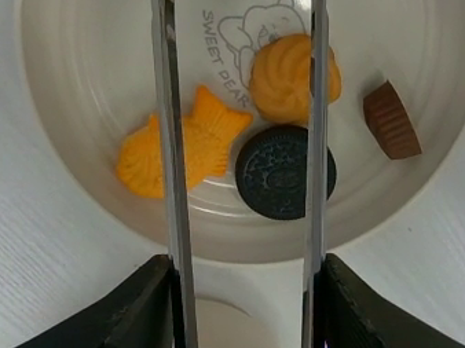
Q: How much further along its pointing direction must the tool tip go to reach the level of the food at (213, 125), in mm? Number only.
A: 97
Q: Looking at the gripper, is the food at (213, 125) off to its left or its right?
A: left
